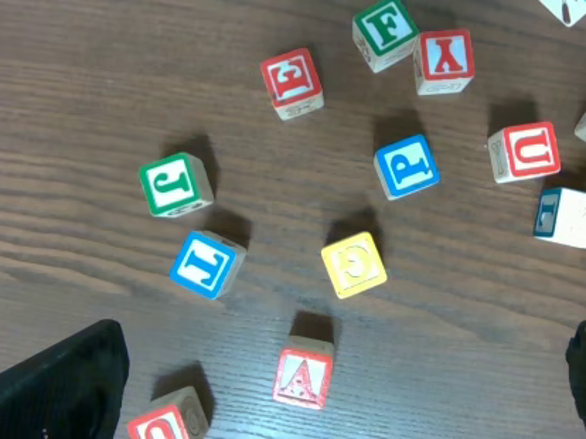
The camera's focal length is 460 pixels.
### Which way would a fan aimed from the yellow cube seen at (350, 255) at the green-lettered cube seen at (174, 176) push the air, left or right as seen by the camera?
Left.

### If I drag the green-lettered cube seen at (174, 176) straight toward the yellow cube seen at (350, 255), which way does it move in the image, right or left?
Right.

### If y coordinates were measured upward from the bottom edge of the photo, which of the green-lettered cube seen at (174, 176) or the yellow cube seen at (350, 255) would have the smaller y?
The yellow cube.

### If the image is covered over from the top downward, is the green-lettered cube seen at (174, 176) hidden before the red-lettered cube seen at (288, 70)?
No.

